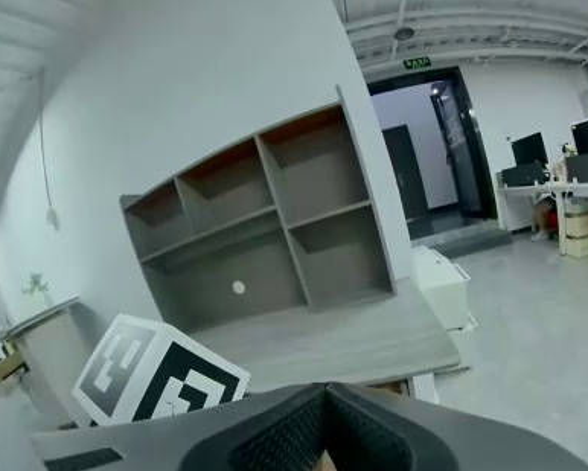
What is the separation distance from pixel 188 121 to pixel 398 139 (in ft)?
11.968

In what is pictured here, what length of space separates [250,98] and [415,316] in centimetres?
83.6

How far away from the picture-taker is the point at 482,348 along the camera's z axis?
96.3cm

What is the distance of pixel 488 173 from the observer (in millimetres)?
2509

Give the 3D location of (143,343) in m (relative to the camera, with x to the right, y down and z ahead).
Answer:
(-0.085, 0.056, 0.110)

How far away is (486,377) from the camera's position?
2.522 ft

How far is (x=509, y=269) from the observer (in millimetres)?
1678

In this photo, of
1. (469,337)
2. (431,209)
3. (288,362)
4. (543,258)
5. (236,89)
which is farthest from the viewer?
(431,209)

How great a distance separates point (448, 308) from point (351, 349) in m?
0.776

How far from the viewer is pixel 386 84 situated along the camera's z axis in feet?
9.383

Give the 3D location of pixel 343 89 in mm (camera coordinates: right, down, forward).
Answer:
(142, -471, 677)

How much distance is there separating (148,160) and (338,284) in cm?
90.6

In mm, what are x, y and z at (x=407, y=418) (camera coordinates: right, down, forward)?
(37, 62, 58)

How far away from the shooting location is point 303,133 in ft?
2.314

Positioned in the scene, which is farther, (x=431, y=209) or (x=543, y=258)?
(x=431, y=209)

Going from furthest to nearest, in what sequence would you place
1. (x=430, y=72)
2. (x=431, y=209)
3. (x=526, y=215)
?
(x=431, y=209) > (x=430, y=72) > (x=526, y=215)

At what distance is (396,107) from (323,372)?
13.561 ft

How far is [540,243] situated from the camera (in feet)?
6.154

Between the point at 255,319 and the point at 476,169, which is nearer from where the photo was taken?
the point at 255,319

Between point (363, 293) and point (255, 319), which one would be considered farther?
point (255, 319)

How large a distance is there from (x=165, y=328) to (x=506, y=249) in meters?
3.353

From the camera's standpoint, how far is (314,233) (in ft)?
2.480

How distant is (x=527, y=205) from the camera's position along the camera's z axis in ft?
7.430
